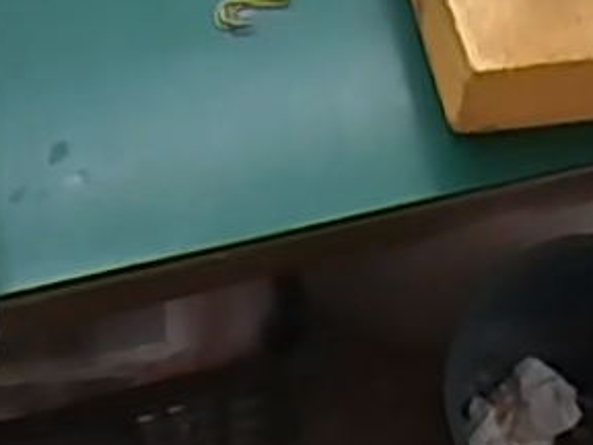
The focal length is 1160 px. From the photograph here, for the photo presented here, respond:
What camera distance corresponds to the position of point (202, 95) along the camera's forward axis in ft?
1.121

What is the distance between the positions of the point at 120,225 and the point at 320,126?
6.4cm

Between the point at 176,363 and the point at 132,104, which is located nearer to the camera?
the point at 132,104

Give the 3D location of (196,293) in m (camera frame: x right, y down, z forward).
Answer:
(-0.065, 0.046, 0.749)

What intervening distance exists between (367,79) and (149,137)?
66 millimetres

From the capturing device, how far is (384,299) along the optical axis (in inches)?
38.37

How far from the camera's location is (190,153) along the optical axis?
0.332 metres

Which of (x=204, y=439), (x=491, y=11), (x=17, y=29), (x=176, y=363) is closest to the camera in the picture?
(x=491, y=11)

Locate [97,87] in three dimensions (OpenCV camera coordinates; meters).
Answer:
(-0.058, -0.039, 0.340)

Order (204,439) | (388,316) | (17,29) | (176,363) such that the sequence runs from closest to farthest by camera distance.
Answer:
(17,29)
(176,363)
(204,439)
(388,316)

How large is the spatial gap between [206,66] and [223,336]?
0.418 meters

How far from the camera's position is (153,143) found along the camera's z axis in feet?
1.095

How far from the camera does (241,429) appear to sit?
85.1cm

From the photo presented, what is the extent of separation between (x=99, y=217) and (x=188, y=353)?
1.452ft

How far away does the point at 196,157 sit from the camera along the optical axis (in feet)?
1.088

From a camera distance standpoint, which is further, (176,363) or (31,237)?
(176,363)

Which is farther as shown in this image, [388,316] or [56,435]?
[388,316]

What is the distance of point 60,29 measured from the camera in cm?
34.7

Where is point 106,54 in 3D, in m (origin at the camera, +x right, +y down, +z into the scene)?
(-0.057, -0.050, 0.345)

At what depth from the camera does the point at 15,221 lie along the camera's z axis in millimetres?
318

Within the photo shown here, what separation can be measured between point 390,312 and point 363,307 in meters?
0.023

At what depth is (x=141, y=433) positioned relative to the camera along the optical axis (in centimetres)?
78.4

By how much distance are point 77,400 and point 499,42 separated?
0.560 meters
